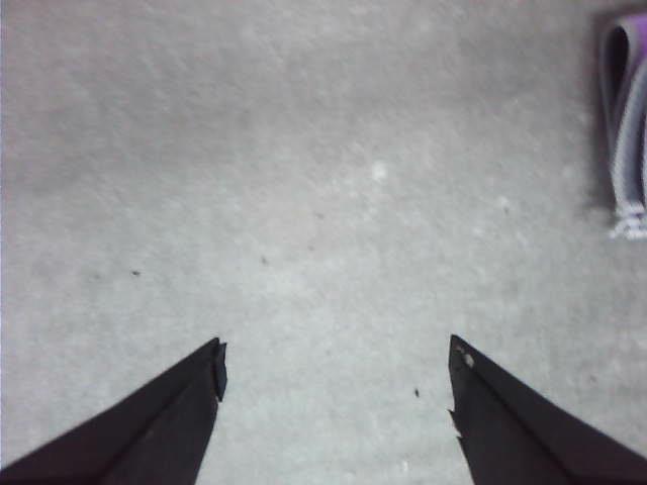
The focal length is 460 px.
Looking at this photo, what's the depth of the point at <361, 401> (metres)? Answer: approx. 0.287 metres
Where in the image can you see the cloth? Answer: <627, 131>
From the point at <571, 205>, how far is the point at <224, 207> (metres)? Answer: approx. 0.209 metres
